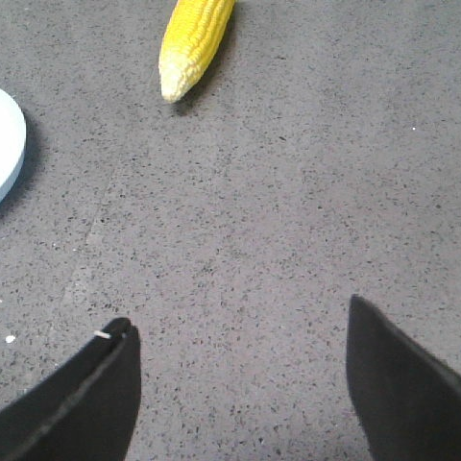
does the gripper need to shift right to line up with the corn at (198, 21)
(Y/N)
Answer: N
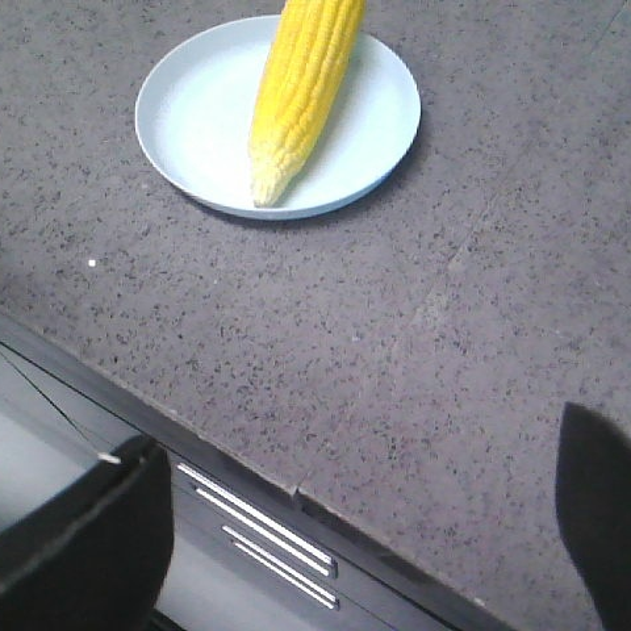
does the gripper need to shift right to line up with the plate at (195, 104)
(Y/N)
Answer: N
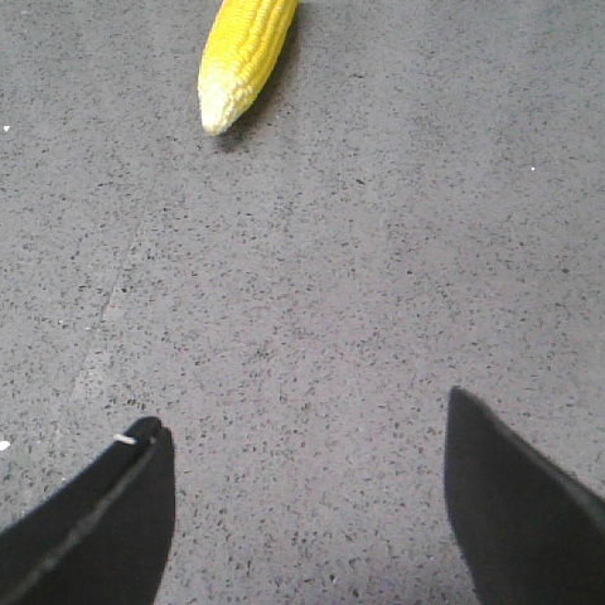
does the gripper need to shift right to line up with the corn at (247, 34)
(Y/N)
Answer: N
